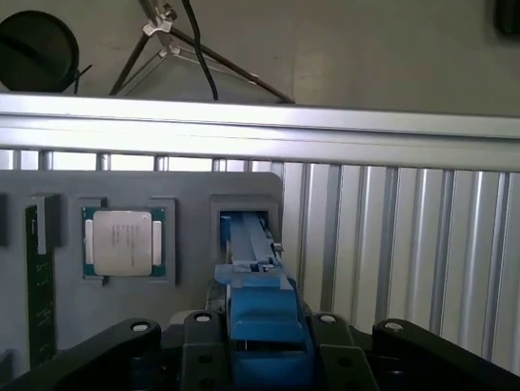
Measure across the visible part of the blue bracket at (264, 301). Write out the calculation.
Actual size ~ 2.1 cm
Opposite edges: (228, 308), (298, 296)
Size in pixels = sqrt((298 - 228)**2 + (308 - 296)**2) = 71 px
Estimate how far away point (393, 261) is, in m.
0.269
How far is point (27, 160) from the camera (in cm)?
26.1
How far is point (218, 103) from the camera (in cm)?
26.6
